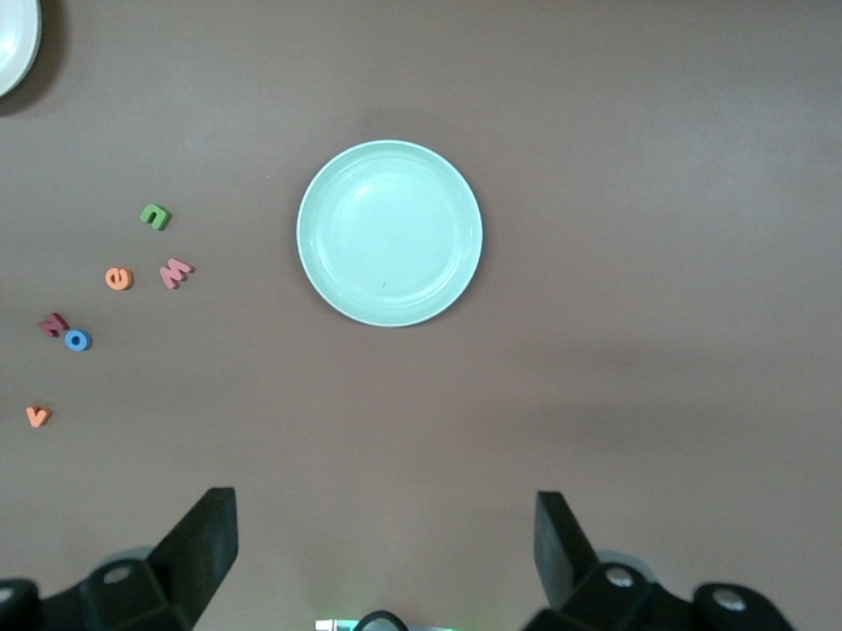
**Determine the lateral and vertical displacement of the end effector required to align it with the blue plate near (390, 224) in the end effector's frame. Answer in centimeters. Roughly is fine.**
left 2, up 12

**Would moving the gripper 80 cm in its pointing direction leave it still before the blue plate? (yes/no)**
no

